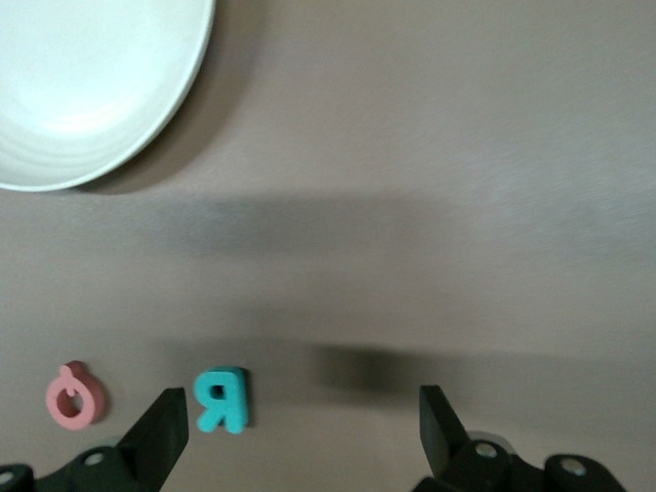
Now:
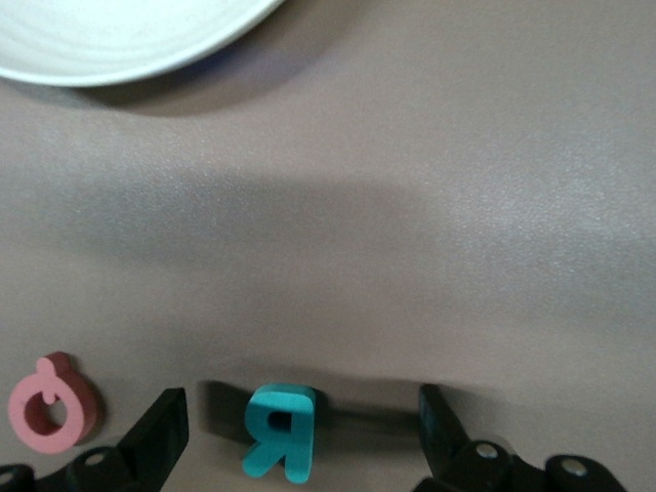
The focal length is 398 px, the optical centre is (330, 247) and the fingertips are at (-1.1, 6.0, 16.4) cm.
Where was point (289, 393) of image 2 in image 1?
[220, 372]
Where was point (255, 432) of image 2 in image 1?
[203, 401]
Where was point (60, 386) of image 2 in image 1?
[77, 384]
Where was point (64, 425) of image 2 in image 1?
[82, 411]
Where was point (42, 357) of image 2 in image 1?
[63, 364]
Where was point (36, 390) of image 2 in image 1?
[61, 387]
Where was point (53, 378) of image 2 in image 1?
[72, 379]
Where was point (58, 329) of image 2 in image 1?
[73, 344]
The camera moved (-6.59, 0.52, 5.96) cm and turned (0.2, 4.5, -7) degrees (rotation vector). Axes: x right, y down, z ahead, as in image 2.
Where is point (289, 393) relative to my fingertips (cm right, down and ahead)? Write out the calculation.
Same point in image 1: (220, 372)
Lens distortion: small
Without the rotation = (220, 372) rotated by (-0.2, -4.5, 7) degrees = (170, 360)
Disparity in x = 170 - 289 = -119 px
Pixels from centre = 170 - 330 = -160 px
Depth = (focal length × move right - pixels from centre × move ahead) / disparity = (398 × (-6.59) - (-160) × 5.96) / (-119) = (-2622.82 - (-953.6)) / (-119) = -1669.22 / (-119) = 14.0 cm
Right of the camera = (x - centre x) × depth / focal length = (289 - 330) × 14.0 / 398 = -1.4 cm
Down from the camera = (y - centre y) × depth / focal length = (393 - 247) × 14.0 / 398 = 5.1 cm
From the fingertips = (right, down, depth) - fingertips = (-1.4, 5.1, 14.0) - (-1.1, 6.0, 16.4) = (-0.3, -0.9, -2.4) cm
Is that point where the fingertips would close? maybe
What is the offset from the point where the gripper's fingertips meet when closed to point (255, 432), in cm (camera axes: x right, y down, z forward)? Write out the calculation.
Same point in image 1: (203, 401)
Lens distortion: small
Without the rotation = (203, 401) rotated by (-0.2, -4.5, 7) degrees = (149, 388)
Disparity in x = 149 - 255 = -106 px
Pixels from centre = 149 - 330 = -181 px
Depth = (focal length × move right - pixels from centre × move ahead) / disparity = (398 × (-6.59) - (-181) × 5.96) / (-106) = (-2622.82 - (-1078.76)) / (-106) = -1544.06 / (-106) = 14.6 cm
Right of the camera = (x - centre x) × depth / focal length = (255 - 330) × 14.6 / 398 = -2.8 cm
Down from the camera = (y - centre y) × depth / focal length = (432 - 247) × 14.6 / 398 = 6.8 cm
From the fingertips = (right, down, depth) - fingertips = (-2.8, 6.8, 14.6) - (-1.1, 6.0, 16.4) = (-1.7, 0.8, -1.8) cm
Is that point where the fingertips would close? yes
